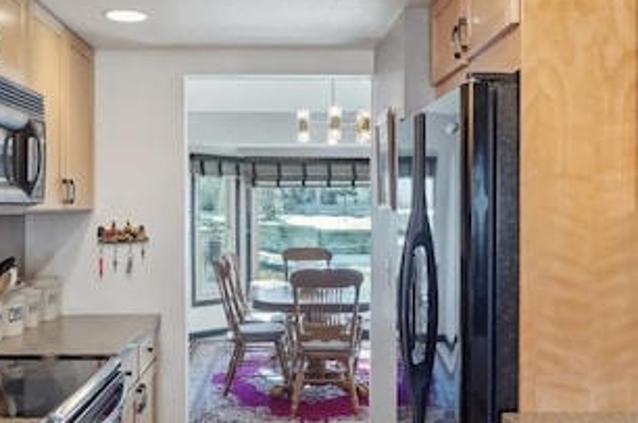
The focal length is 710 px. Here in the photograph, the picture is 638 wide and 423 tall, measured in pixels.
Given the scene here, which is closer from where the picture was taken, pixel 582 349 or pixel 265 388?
pixel 582 349

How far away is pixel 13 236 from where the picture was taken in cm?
315

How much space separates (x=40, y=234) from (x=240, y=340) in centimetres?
245

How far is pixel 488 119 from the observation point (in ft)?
5.76

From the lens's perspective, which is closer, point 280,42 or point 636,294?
point 636,294

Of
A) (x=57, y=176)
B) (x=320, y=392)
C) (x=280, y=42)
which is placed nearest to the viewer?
(x=57, y=176)

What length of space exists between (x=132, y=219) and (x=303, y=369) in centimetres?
203

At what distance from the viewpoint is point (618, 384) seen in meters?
1.77

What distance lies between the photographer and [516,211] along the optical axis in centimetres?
176

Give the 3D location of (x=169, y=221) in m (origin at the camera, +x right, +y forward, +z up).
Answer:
(-0.70, 3.32, -0.05)

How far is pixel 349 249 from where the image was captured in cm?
808

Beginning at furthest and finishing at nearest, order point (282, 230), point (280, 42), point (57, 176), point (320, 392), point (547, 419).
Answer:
point (282, 230)
point (320, 392)
point (280, 42)
point (57, 176)
point (547, 419)

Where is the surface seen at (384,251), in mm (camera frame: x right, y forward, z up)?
(277, 3049, -171)

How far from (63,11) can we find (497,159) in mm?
1785

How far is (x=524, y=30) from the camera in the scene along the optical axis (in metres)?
1.78

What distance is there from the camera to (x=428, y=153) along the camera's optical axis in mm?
2046

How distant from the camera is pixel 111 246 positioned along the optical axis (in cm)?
330

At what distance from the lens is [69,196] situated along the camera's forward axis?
2878mm

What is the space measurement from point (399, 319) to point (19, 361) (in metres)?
1.25

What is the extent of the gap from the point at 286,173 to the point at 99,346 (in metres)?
5.23

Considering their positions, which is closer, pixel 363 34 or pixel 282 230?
pixel 363 34

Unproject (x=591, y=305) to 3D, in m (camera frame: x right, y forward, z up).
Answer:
(0.66, 1.77, -0.23)

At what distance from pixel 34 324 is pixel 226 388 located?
8.75 ft
